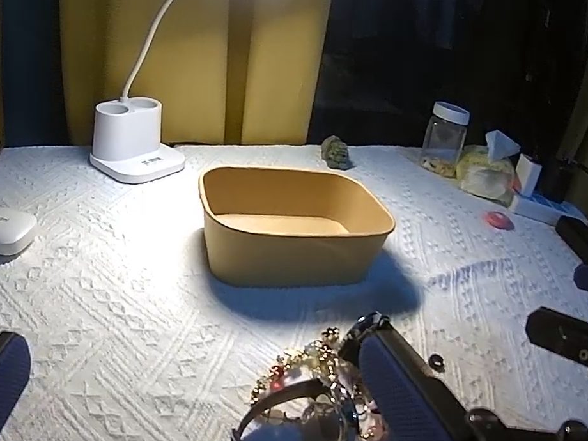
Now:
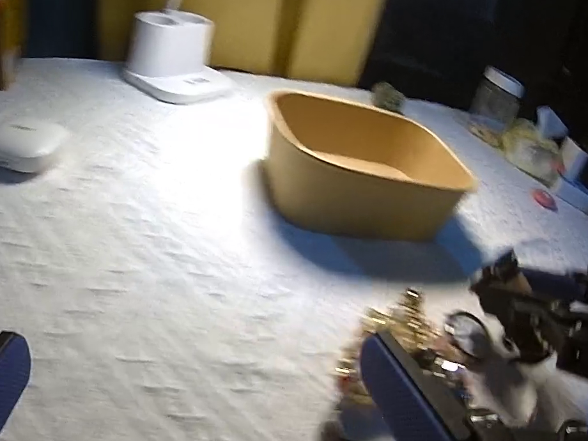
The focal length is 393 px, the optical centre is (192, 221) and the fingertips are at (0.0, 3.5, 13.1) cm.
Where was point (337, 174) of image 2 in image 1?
[251, 238]
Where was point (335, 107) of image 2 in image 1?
[263, 173]
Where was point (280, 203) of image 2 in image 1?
[212, 266]
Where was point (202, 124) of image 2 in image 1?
[155, 200]
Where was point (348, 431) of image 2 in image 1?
out of view
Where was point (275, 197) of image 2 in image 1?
[209, 261]
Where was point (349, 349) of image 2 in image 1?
[261, 382]
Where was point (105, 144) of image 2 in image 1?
[68, 227]
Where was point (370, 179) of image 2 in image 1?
[284, 239]
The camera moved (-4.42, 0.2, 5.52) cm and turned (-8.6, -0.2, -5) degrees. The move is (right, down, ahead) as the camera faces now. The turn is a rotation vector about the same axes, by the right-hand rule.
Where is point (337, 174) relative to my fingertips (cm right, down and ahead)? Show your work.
Same point in image 1: (251, 238)
Lens distortion: too large to triangulate
Depth ≈ 22.1 cm
Right of the camera ≈ 8.6 cm
Down from the camera ≈ -2.8 cm
Offset = (right, down, depth) − fingertips = (8.6, -2.8, 22.1) − (0.0, 3.5, 13.1) = (8.6, -6.3, 9.0) cm
Between the fingers? no
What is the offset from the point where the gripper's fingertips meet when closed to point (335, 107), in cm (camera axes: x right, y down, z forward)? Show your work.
Same point in image 1: (263, 173)
Lens distortion: too large to triangulate
Depth ≈ 31.0 cm
Right of the camera ≈ 12.2 cm
Down from the camera ≈ -9.8 cm
Offset = (right, down, depth) − fingertips = (12.2, -9.8, 31.0) − (0.0, 3.5, 13.1) = (12.2, -13.3, 17.9) cm
Between the fingers? no
